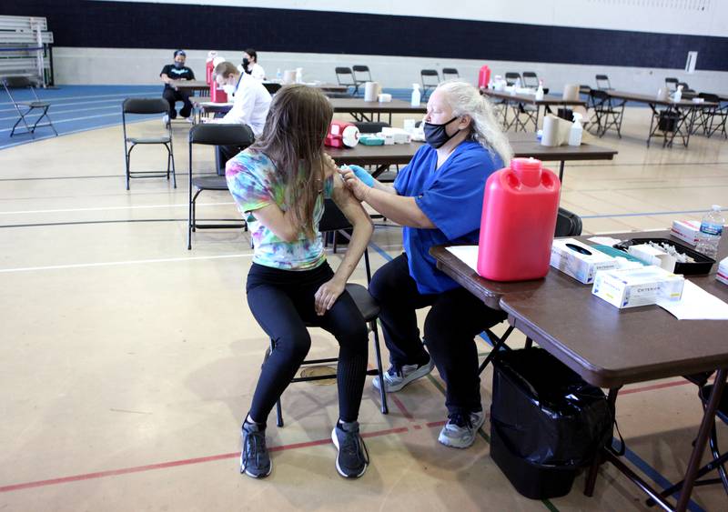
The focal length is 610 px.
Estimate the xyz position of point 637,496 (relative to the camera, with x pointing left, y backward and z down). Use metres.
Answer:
(-1.03, -2.32, 0.91)

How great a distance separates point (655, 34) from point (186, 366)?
20.2 m

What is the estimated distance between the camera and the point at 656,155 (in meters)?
10.2

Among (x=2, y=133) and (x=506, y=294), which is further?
(x=2, y=133)

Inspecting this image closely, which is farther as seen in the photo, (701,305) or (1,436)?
(1,436)

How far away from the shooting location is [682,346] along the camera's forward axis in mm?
1654

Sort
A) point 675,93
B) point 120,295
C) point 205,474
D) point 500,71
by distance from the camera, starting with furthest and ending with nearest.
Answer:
1. point 500,71
2. point 675,93
3. point 120,295
4. point 205,474

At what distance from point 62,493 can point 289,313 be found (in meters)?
1.04

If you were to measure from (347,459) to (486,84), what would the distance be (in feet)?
34.2

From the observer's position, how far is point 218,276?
4.28 metres

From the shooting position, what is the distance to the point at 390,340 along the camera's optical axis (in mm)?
3016

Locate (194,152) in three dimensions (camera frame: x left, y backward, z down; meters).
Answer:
(2.43, -8.77, -1.48)

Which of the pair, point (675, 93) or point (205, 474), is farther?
point (675, 93)

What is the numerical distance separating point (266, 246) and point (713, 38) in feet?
72.0

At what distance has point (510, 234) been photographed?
193 centimetres

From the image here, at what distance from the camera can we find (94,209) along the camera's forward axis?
5.69m

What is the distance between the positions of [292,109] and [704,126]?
13.3 m

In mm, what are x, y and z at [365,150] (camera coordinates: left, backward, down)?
(-10, -4570, -787)

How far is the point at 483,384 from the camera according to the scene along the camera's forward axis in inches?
121

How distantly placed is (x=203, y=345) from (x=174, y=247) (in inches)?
66.6

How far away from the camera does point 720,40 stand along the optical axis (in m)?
19.9

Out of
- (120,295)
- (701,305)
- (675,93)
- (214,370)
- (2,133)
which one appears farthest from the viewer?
(675,93)

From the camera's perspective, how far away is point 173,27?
14.9 m
